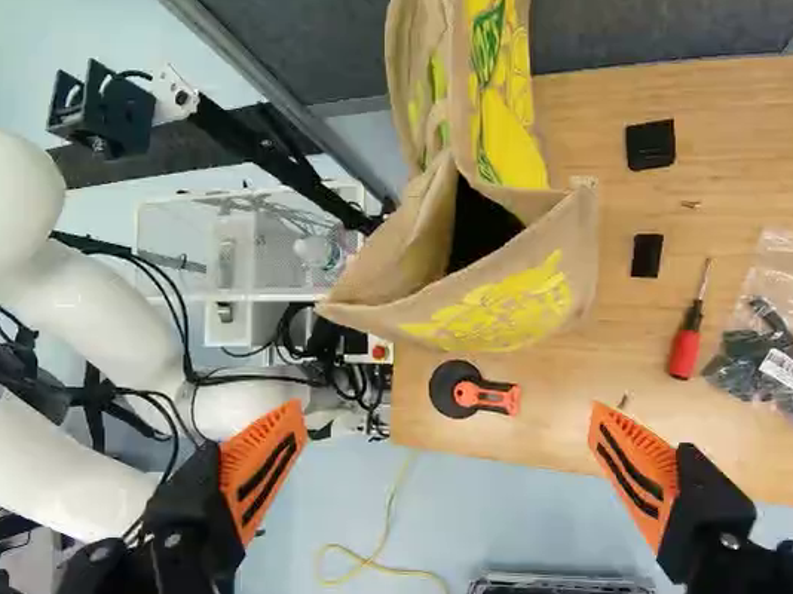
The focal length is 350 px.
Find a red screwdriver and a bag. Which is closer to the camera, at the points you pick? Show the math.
Red screwdriver: pixel (680, 363), depth ≈ 47.5 cm
Bag: pixel (456, 34), depth ≈ 28.0 cm
Depths: 28.0 < 47.5
Closer: bag
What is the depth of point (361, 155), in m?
0.91
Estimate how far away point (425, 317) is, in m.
0.28
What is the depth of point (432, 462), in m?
1.29
